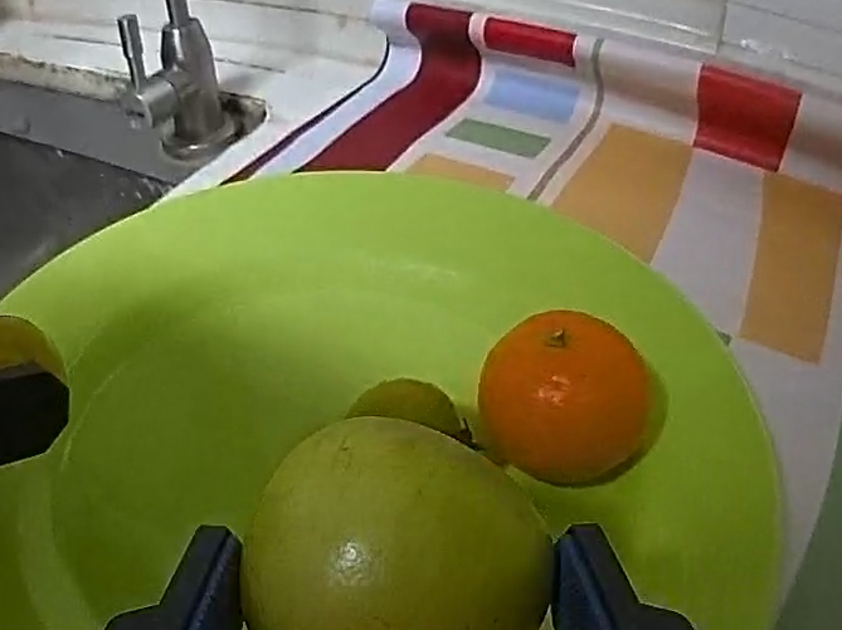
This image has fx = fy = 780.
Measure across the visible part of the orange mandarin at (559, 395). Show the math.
Actual span ~ 4.5 cm
Opposite edges: (484, 359), (653, 440)
Span in the image = sqrt((653 - 484)**2 + (440 - 359)**2) = 187 px
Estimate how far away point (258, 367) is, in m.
0.215
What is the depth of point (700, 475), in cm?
17.2
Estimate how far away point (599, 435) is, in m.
0.168
